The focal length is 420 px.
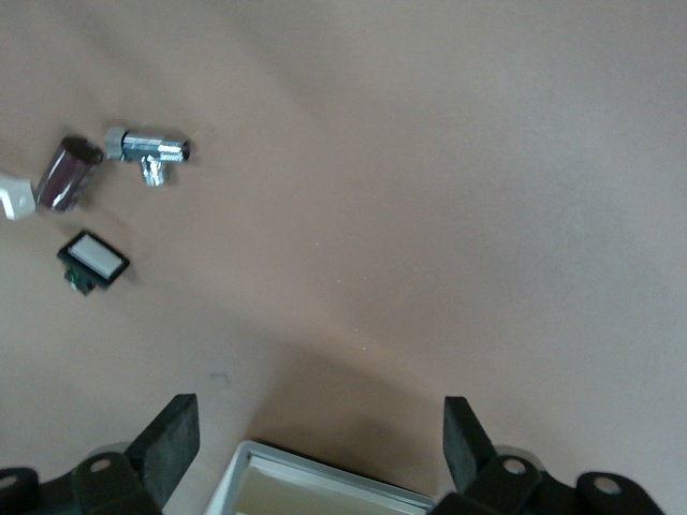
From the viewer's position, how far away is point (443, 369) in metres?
0.428

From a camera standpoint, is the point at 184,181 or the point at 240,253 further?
the point at 240,253

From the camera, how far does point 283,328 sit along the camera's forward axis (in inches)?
16.52

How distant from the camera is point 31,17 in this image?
0.285 metres

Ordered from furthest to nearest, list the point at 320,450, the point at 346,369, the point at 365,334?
the point at 320,450 → the point at 346,369 → the point at 365,334

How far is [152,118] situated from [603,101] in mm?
321

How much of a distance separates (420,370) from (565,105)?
27.7cm

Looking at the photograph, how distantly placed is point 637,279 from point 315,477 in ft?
1.393

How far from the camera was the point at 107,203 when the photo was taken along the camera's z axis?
36.0 centimetres

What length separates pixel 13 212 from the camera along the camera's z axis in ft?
1.135

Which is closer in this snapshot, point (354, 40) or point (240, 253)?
point (354, 40)

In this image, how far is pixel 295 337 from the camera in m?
0.425

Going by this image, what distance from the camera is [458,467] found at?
13.2 centimetres

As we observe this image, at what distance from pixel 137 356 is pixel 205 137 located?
282 mm

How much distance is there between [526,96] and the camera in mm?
278

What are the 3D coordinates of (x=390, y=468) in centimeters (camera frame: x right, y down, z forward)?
(5.6, 26.8, 53.7)

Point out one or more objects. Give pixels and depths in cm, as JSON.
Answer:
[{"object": "shiny metal valve fitting", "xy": [148, 149], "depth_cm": 30.7}]

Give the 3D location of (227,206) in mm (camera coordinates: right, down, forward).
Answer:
(-101, -47, 349)
